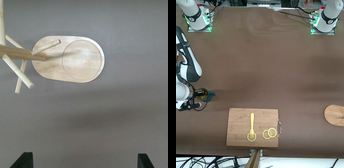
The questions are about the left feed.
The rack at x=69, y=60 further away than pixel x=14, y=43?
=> Yep
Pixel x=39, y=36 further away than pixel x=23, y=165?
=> Yep
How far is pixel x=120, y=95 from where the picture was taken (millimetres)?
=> 548
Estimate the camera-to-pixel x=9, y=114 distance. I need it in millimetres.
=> 583
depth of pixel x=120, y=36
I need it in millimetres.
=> 527
